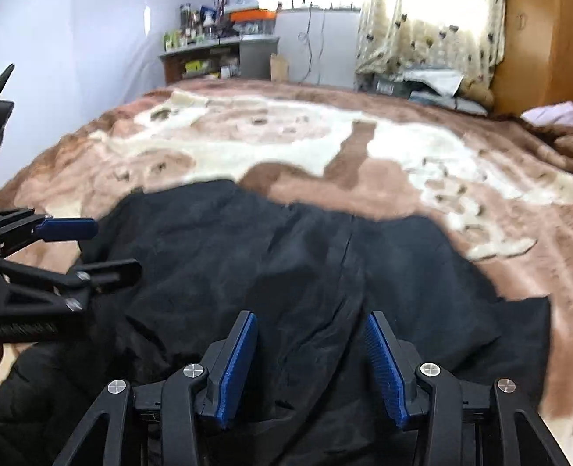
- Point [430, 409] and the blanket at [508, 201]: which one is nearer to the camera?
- Point [430, 409]
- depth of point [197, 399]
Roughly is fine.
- 67mm
